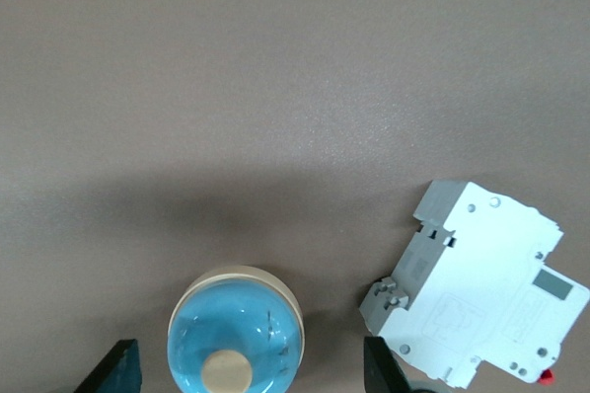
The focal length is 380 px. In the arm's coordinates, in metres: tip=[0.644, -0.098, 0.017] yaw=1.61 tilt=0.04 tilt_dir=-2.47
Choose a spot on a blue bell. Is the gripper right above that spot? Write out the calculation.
Blue bell: at (237, 354)
Going straight down, the gripper lands at: (251, 345)
Offset right in the image ~ -0.004 m
Offset up in the image ~ 0.003 m
Image right, in the arm's axes = (cos(yaw), sin(yaw)) = (cos(1.61), sin(1.61)) = (-0.039, 0.999)
Image up, in the arm's axes = (-sin(yaw), cos(yaw)) = (-0.999, -0.039)
Move = offset right * image right + offset up * image up = -0.004 * (-0.039, 0.999) + 0.003 * (-0.999, -0.039) = (-0.003, -0.004) m
Goal = tip + move = (0.644, -0.098) + (-0.003, -0.004) = (0.641, -0.102) m
Length of the move = sqrt((-0.003)**2 + (-0.004)**2) = 0.005 m
Lined up (within 0.02 m)? 0.005 < 0.02, so yes
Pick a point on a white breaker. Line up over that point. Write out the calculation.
White breaker: at (477, 283)
Going straight down, the gripper lands at: (251, 345)
Offset right in the image ~ 0.090 m
Offset up in the image ~ 0.029 m
Image right, in the arm's axes = (cos(yaw), sin(yaw)) = (cos(1.61), sin(1.61)) = (-0.039, 0.999)
Image up, in the arm's axes = (-sin(yaw), cos(yaw)) = (-0.999, -0.039)
Move = offset right * image right + offset up * image up = 0.090 * (-0.039, 0.999) + 0.029 * (-0.999, -0.039) = (-0.032, 0.089) m
Goal = tip + move = (0.644, -0.098) + (-0.032, 0.089) = (0.612, -0.009) m
Length of the move = sqrt((-0.032)**2 + 0.089**2) = 0.095 m
Lined up to begin with (within 0.02 m)? 0.095 >= 0.02, so no
